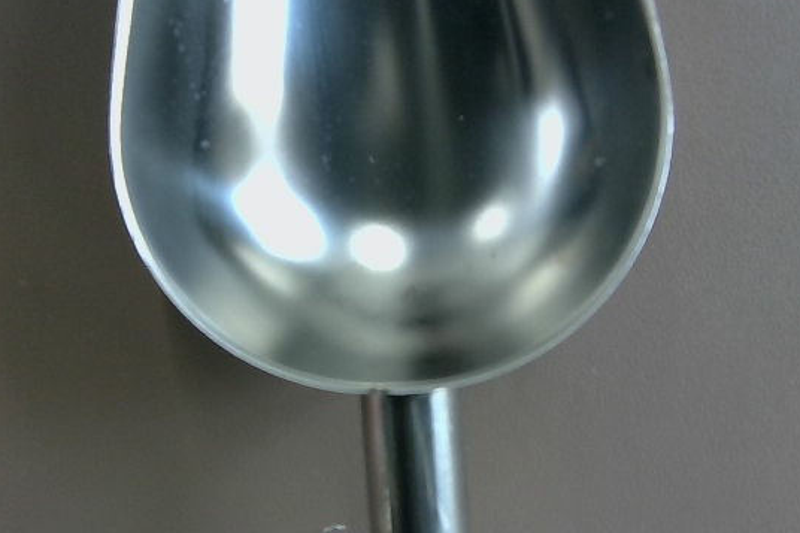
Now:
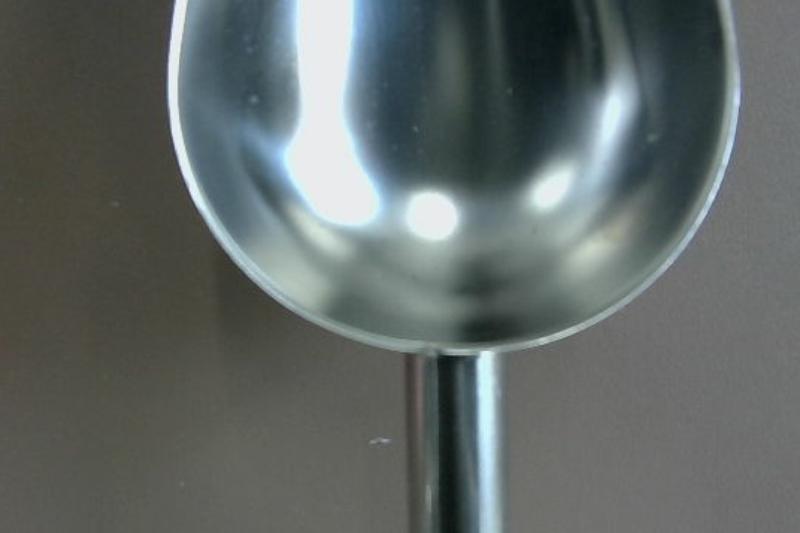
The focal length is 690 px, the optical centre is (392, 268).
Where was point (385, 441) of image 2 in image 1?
[341, 525]
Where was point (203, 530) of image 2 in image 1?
out of view
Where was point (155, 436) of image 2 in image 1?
out of view
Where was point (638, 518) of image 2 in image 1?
out of view
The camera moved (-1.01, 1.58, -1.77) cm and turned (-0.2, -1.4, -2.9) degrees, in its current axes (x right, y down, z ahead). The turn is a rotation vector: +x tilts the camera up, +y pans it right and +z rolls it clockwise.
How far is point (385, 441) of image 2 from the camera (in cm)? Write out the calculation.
Match in image 1: (341, 525)
Lens distortion: small
Corrected for the turn = (341, 525) rotated by (0.2, 1.4, 2.9) degrees = (345, 519)
Shift in y = 519 - 441 = 78 px
Pixels from centre = 519 - 268 = 251 px
Depth = (focal length * move down - pixels from centre * move ahead) / shift = (690 * 1.58 - 251 * (-1.77)) / 78 = (1090.2 - (-444.27)) / 78 = 1534.47 / 78 = 19.7 cm
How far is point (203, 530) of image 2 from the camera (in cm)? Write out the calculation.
Match in image 1: out of view, so can't triangulate
Estimated depth ≈ 20.1 cm
